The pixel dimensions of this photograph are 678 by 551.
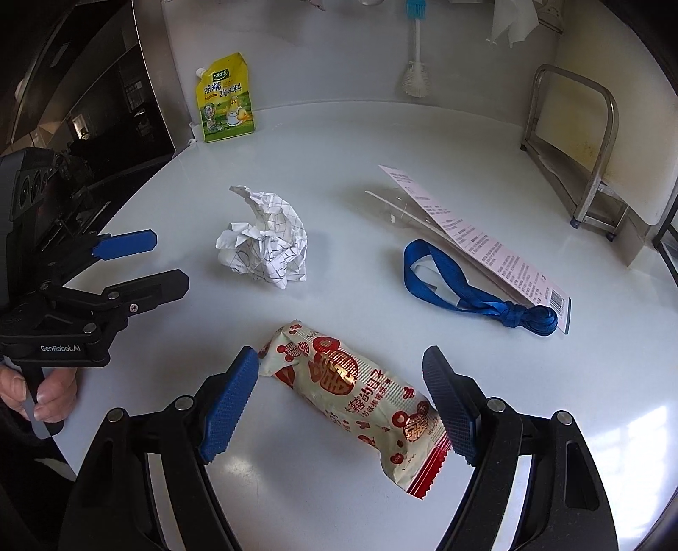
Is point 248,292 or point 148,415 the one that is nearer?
point 148,415

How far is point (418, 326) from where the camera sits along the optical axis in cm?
15.4

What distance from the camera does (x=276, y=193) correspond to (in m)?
0.258

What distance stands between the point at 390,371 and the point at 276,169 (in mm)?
271

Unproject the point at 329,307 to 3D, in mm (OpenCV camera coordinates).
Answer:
(-7, 12, 168)

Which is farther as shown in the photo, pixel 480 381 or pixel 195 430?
pixel 480 381

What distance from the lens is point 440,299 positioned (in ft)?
0.513

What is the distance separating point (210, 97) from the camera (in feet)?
1.178

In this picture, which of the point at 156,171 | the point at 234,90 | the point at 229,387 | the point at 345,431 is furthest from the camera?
the point at 156,171

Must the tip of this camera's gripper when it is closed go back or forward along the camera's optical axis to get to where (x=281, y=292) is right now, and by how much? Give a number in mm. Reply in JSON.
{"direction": "forward", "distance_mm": 49}

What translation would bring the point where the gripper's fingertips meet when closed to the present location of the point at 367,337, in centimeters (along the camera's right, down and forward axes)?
(1.5, -0.8, 2.4)

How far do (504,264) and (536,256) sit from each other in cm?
5.8

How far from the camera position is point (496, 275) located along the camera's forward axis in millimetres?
160

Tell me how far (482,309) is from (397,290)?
0.058 meters

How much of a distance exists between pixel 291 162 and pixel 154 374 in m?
0.283

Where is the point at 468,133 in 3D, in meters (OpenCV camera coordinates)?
(0.215, -0.261, 0.341)

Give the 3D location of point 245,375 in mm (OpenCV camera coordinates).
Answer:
(-39, 35, 98)

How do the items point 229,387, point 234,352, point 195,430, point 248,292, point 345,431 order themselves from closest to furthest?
point 195,430 < point 229,387 < point 345,431 < point 234,352 < point 248,292

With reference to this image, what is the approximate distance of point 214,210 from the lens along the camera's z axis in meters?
0.256

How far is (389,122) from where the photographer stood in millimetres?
370

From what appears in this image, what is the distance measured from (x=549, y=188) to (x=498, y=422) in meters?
0.340

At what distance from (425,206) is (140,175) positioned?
0.587 meters

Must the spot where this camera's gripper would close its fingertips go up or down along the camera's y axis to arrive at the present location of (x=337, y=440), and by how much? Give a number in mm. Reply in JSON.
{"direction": "down", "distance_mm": 41}

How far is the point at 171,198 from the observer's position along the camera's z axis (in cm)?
29.6

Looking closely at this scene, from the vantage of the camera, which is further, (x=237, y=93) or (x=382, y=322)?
(x=237, y=93)

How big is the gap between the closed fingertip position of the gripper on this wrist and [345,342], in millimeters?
24

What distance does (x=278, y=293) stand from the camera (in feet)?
0.584
